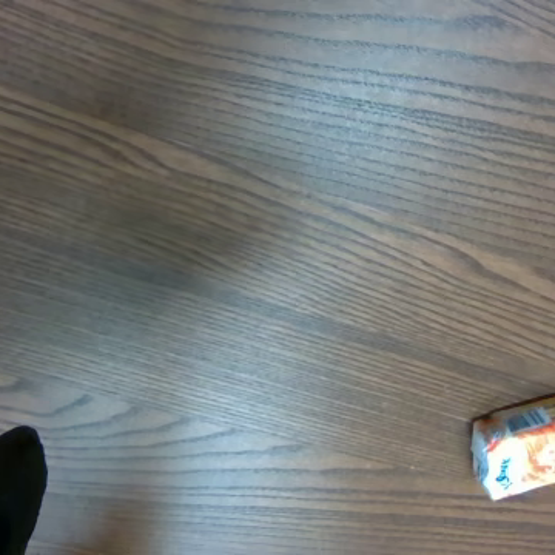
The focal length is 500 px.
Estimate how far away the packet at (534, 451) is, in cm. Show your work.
Physical size ~ 5.4 cm
Edges: (522, 406), (544, 484)
Size in the image = sqrt((544 - 522)**2 + (484 - 406)**2) = 81 px
Depth = focal length * physical size / size in the image = 500 * 5.4 / 81 = 33.3 cm
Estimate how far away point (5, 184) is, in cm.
26.5
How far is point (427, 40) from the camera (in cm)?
26.7
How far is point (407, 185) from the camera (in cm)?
29.0
